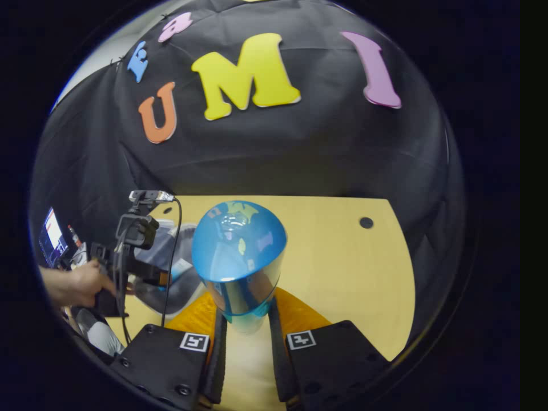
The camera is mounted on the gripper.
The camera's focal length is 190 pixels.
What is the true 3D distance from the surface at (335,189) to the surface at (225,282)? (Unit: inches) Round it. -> ~28 in
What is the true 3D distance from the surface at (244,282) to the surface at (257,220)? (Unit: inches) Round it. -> ~1 in
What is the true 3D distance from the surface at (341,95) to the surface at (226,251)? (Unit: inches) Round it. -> ~26 in
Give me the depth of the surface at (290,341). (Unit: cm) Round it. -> 6 cm.
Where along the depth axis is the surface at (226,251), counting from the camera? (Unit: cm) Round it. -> 6 cm or so.
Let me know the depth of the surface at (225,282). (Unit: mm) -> Estimated at 58 mm.
